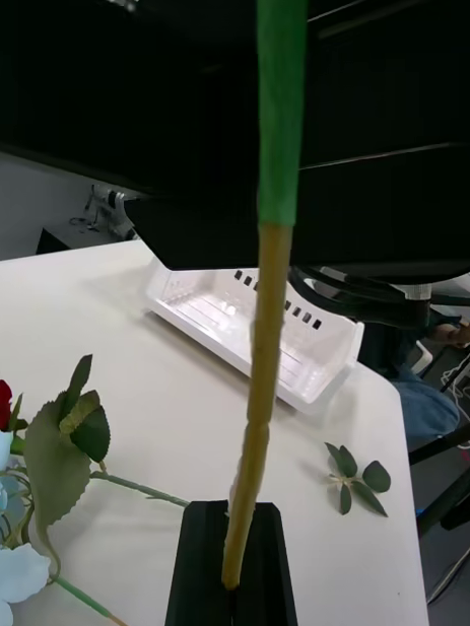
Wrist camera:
Q: Checking: how far is the loose leaf sprig located at (351, 479) from my camera right now?
A: 54.8 centimeters.
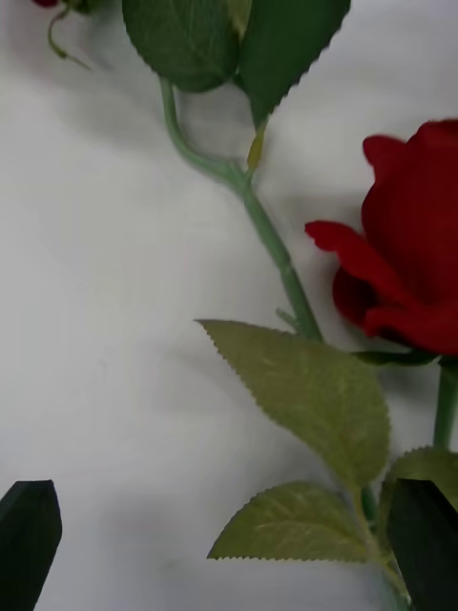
Q: Checking: how far is the rose stem located at (277, 259) from my camera right now?
A: 14.2 centimeters.
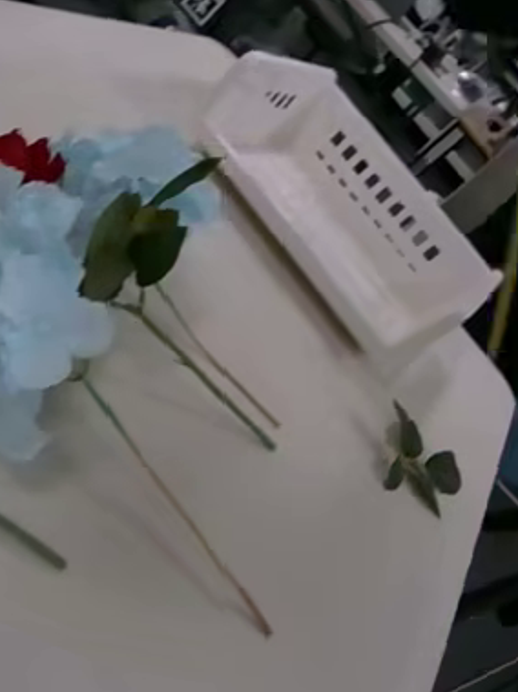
Q: Checking: how far is the blue flower located at (30, 294) from my camera right now?
A: 33.1 centimeters.
